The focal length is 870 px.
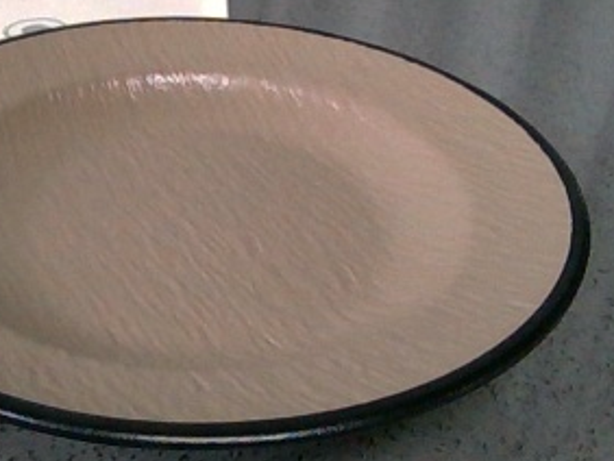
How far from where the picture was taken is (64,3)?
1.645 feet

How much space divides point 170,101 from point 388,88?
3.25 inches

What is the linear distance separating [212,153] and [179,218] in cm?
3.9

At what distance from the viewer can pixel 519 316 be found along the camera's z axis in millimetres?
215

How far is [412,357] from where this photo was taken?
20.8 cm

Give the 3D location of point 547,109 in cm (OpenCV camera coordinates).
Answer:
(11.3, -5.8, 43.0)

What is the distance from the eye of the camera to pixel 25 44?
0.313 meters

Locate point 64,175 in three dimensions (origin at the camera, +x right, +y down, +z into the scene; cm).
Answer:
(-8.6, -2.0, 29.8)

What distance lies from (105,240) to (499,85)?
0.248 m

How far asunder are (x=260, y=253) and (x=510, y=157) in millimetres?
84

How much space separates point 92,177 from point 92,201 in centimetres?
1.3

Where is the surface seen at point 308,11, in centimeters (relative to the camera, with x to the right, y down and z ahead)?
(0.0, -13.3, 52.6)

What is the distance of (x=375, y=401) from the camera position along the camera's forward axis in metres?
0.189

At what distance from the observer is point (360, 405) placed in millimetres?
189

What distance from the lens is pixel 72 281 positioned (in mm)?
261

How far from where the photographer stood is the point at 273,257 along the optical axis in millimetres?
278

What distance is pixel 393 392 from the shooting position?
194 mm

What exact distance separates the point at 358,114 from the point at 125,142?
3.42 inches
